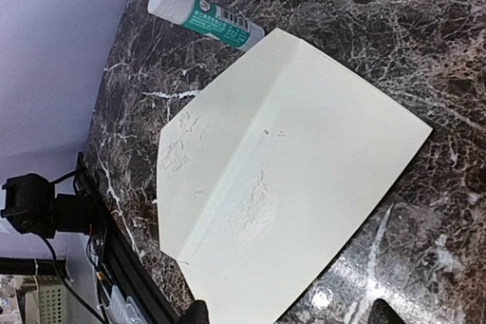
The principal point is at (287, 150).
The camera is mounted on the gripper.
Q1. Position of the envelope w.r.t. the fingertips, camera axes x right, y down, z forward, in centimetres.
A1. [-0.1, -5.2, 11.1]

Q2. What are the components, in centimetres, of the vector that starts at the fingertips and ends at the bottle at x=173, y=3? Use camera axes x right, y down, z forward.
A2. [-7.2, -14.4, 8.8]

